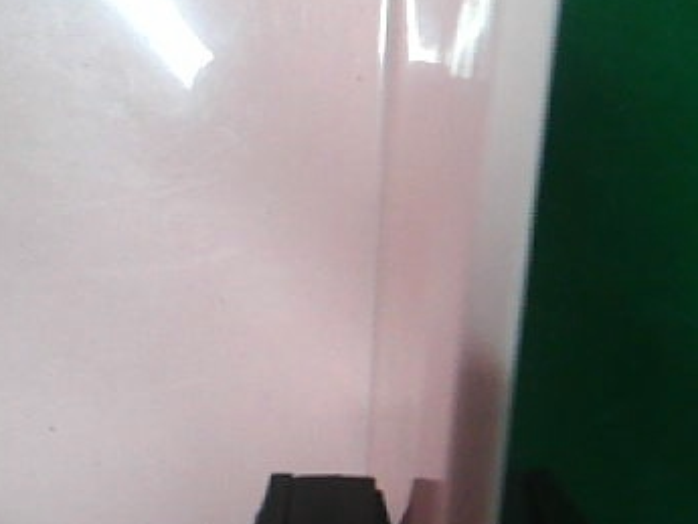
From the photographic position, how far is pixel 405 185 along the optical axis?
17.9 cm

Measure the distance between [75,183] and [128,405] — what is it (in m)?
0.04

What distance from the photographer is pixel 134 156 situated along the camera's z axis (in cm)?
18.1

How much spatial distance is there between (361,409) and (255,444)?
0.02m

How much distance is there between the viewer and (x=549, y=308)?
0.28m

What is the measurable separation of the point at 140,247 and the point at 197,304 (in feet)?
0.05

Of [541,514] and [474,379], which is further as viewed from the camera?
[474,379]

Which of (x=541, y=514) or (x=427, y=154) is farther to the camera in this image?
(x=427, y=154)

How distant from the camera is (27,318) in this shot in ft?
0.60

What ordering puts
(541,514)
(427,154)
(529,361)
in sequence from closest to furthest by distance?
(541,514), (427,154), (529,361)

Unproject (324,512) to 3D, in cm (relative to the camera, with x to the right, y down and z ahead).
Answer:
(-0.2, 2.5, 10.0)

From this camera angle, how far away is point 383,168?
0.18 meters

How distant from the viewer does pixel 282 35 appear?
181 mm

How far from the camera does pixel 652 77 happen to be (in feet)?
0.92

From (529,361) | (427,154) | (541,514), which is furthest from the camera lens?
(529,361)

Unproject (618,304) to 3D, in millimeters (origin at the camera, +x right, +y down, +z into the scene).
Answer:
(76, 12, 278)

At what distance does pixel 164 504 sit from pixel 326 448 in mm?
31

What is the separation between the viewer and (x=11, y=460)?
0.18m

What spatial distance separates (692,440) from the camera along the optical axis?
27.2 cm

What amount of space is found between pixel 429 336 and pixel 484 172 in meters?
0.03

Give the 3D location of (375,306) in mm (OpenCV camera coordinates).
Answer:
(5, 8, 188)

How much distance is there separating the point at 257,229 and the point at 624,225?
13.3cm

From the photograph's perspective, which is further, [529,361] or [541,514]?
[529,361]
